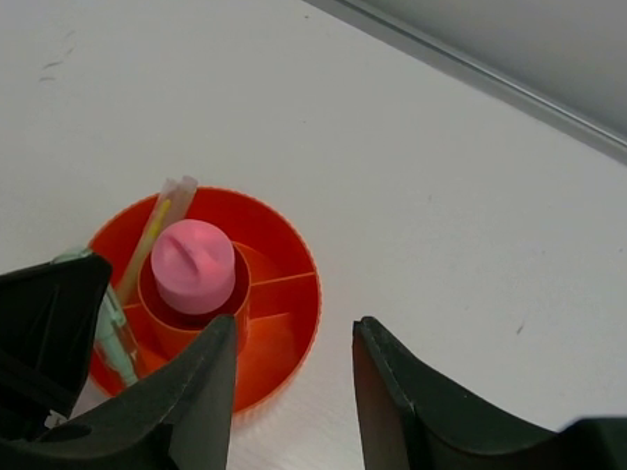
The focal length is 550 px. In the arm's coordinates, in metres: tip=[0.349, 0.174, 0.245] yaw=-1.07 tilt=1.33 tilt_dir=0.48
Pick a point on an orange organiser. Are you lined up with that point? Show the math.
Orange organiser: at (273, 303)
Where the gripper would land if lowered vertically: (259, 449)
Error right in the image: about 0.005 m
Error up in the image: about 0.085 m
Image right, in the arm's axes = (cos(yaw), sin(yaw)) = (cos(-1.07), sin(-1.07)) = (0.480, -0.877)
Image up, in the arm's axes = (-sin(yaw), cos(yaw)) = (0.877, 0.480)
Move = error right * image right + error up * image up = 0.005 * (0.480, -0.877) + 0.085 * (0.877, 0.480) = (0.077, 0.036) m
Target = tip + move = (0.349, 0.174) + (0.077, 0.036) = (0.426, 0.210) m
Length of the move = sqrt(0.077^2 + 0.036^2) = 0.085 m
Lined up (within 0.02 m)? 0.085 >= 0.02, so no
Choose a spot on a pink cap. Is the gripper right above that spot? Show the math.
Pink cap: at (192, 255)
Where the gripper would land if lowered vertically: (259, 449)
Error right in the image: about -0.040 m
Error up in the image: about 0.069 m
Image right, in the arm's axes = (cos(yaw), sin(yaw)) = (cos(-1.07), sin(-1.07)) = (0.480, -0.877)
Image up, in the arm's axes = (-sin(yaw), cos(yaw)) = (0.877, 0.480)
Move = error right * image right + error up * image up = -0.040 * (0.480, -0.877) + 0.069 * (0.877, 0.480) = (0.041, 0.068) m
Target = tip + move = (0.349, 0.174) + (0.041, 0.068) = (0.390, 0.242) m
Length of the move = sqrt(0.041^2 + 0.068^2) = 0.079 m
Lined up (within 0.02 m)? 0.079 >= 0.02, so no
